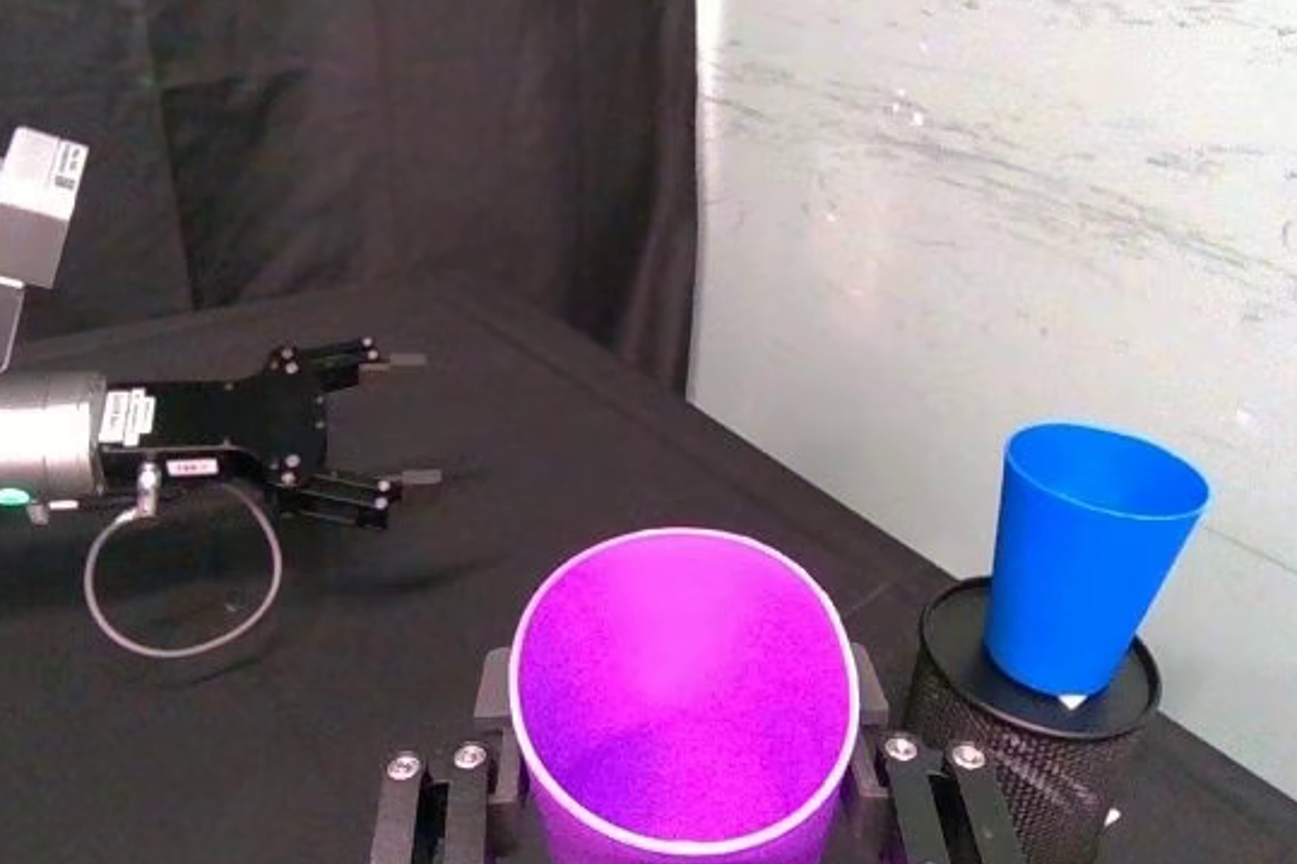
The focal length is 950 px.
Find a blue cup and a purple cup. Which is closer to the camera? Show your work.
Blue cup: at (1108, 554), depth ≈ 29.4 cm
Purple cup: at (682, 670), depth ≈ 17.0 cm
Depths: 17.0 < 29.4
Answer: purple cup
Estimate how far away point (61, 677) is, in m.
0.446
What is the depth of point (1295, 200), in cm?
57.9
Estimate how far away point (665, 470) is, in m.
0.631
